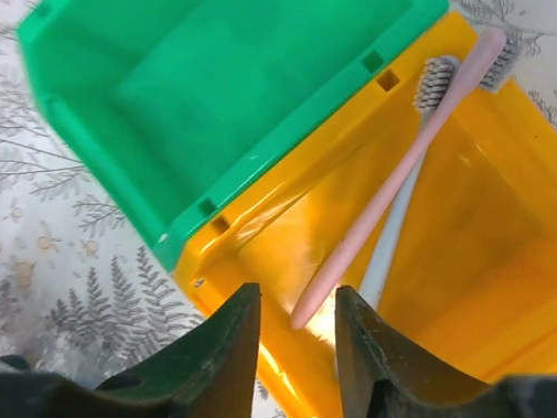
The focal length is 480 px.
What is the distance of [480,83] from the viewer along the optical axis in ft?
0.559

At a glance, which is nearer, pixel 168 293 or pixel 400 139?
pixel 400 139

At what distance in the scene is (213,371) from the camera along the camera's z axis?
79 mm

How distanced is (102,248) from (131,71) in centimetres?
10.9

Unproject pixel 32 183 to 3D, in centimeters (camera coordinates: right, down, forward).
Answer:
(-15.5, -1.6, 30.9)

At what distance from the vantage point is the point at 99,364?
30.6cm

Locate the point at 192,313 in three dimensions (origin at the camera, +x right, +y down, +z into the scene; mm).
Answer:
(-52, 64, 291)

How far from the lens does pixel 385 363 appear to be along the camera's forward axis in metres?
0.082

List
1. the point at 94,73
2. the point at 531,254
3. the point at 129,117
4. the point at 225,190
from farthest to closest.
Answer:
1. the point at 129,117
2. the point at 94,73
3. the point at 531,254
4. the point at 225,190

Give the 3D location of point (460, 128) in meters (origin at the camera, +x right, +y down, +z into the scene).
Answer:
(0.096, -0.042, 0.250)

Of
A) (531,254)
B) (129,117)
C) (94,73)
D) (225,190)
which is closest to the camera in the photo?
(225,190)

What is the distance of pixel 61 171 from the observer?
0.998 ft

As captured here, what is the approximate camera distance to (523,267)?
234mm

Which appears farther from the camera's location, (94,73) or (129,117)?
(129,117)

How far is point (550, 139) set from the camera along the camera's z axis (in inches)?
6.84

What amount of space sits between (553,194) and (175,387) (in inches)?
6.74

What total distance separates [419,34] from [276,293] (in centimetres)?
15.9

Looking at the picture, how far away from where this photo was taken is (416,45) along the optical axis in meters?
0.181

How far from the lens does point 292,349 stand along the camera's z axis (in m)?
0.252

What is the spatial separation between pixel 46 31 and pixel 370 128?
0.147 metres

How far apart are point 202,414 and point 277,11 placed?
0.811 feet

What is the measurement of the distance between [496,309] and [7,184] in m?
0.297

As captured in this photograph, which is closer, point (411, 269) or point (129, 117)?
point (411, 269)
